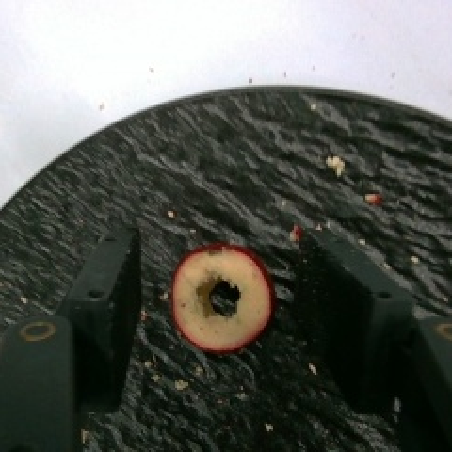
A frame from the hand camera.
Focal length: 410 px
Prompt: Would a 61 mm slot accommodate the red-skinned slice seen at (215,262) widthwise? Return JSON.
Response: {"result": true}

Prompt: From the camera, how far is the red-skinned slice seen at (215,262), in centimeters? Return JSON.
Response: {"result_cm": 10.9}

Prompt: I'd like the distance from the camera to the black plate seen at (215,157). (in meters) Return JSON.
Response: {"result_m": 0.125}

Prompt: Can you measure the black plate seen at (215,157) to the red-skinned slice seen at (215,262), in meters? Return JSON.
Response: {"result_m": 0.034}

